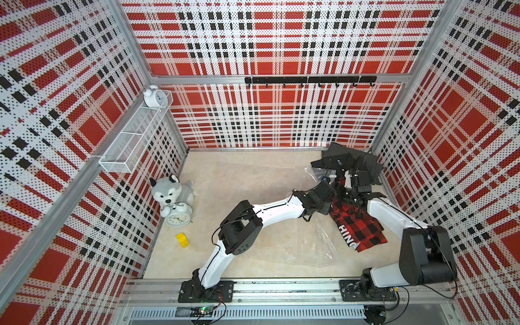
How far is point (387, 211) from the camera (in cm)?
55.9
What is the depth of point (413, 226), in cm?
47.8
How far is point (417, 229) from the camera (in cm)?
46.6
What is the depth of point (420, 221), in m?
0.900
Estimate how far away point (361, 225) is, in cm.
90.6
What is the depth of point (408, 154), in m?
0.969
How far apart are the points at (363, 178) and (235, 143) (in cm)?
81.9
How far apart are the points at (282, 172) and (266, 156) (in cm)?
16.3
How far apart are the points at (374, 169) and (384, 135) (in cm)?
21.6
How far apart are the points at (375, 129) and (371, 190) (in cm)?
61.0
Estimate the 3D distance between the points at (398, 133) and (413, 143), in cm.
13.1
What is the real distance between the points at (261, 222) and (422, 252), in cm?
37.1
